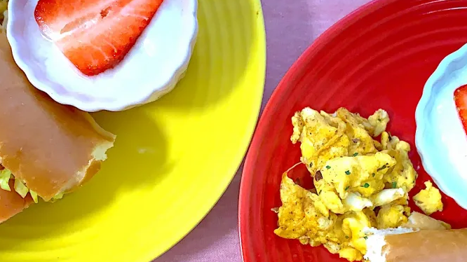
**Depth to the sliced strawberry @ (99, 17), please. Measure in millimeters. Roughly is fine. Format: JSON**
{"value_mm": 310}

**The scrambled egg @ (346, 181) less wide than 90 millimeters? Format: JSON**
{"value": true}

